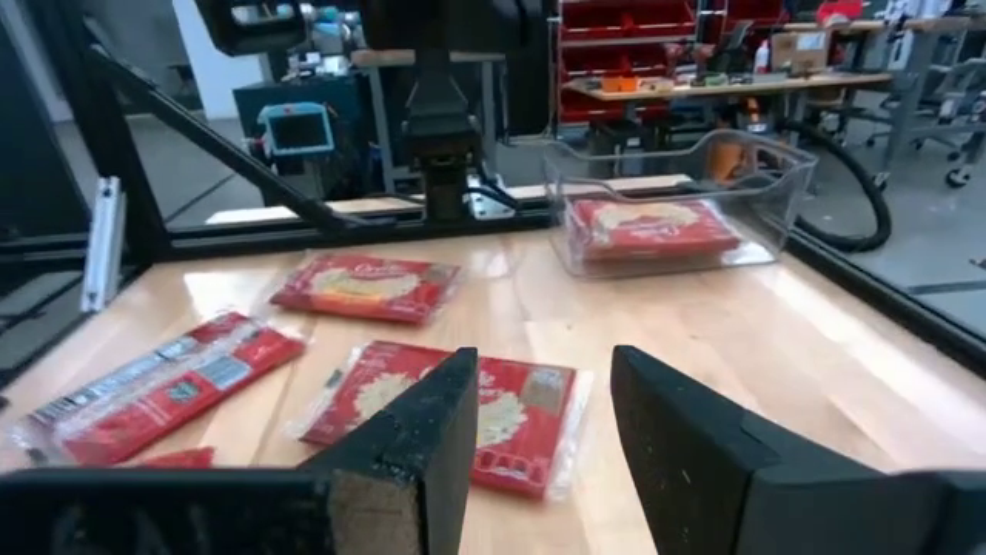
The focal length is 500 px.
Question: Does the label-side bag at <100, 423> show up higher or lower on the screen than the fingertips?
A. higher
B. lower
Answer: B.

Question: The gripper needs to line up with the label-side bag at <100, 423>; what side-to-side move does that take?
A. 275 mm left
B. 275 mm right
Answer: A.

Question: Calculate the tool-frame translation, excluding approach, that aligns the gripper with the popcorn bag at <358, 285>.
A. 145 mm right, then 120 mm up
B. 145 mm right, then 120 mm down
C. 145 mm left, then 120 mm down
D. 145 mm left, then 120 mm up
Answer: C.

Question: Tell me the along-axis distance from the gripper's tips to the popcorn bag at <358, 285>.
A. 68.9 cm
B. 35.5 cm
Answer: B.

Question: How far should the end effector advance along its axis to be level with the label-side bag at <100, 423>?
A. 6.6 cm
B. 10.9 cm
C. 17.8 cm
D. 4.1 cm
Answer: C.

